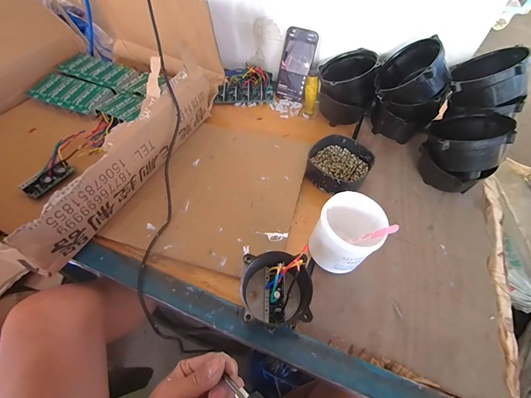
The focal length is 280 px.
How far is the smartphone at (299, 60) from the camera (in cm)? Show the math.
Edges: (303, 28), (288, 100)
Real span across the view ≈ 18.4 cm
Span in the image = √((303 - 288)² + (100 - 28)²) = 74 px
Distance = focal length · real span / span in the image = 280 · 18.4 / 74 = 69.6 cm
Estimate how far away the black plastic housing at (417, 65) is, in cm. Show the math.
Edges: (374, 80), (450, 80)
Real span across the view ≈ 15.5 cm
Span in the image = 450 - 374 = 76 px
Distance = focal length · real span / span in the image = 280 · 15.5 / 76 = 57.1 cm
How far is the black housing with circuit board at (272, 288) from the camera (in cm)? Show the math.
Edges: (276, 250), (276, 327)
Real span across the view ≈ 10.8 cm
Span in the image = 327 - 250 = 77 px
Distance = focal length · real span / span in the image = 280 · 10.8 / 77 = 39.3 cm
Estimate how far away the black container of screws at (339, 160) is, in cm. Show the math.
Edges: (309, 150), (364, 180)
Real span across the view ≈ 12.9 cm
Span in the image = √((364 - 309)² + (180 - 150)²) = 63 px
Distance = focal length · real span / span in the image = 280 · 12.9 / 63 = 57.3 cm
